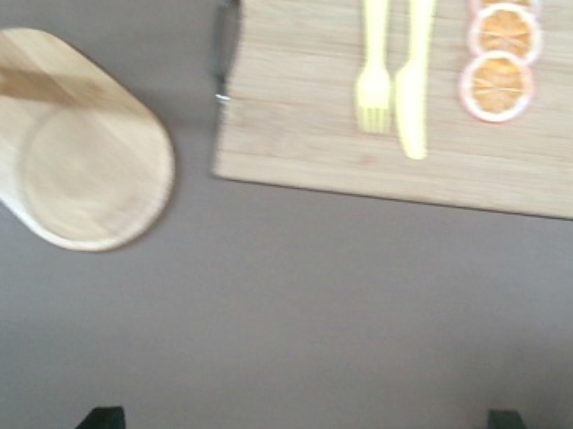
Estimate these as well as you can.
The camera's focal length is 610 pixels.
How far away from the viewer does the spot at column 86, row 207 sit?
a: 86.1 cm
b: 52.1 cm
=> b: 52.1 cm
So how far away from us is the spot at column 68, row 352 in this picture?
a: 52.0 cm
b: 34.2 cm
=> a: 52.0 cm
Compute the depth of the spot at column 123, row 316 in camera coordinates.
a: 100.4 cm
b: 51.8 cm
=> b: 51.8 cm
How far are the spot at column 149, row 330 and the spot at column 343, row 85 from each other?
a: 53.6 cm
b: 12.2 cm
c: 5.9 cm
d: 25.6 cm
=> d: 25.6 cm
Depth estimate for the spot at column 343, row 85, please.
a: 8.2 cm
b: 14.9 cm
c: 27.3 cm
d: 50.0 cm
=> d: 50.0 cm
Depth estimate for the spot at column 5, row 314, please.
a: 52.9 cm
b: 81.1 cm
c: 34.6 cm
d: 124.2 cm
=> a: 52.9 cm
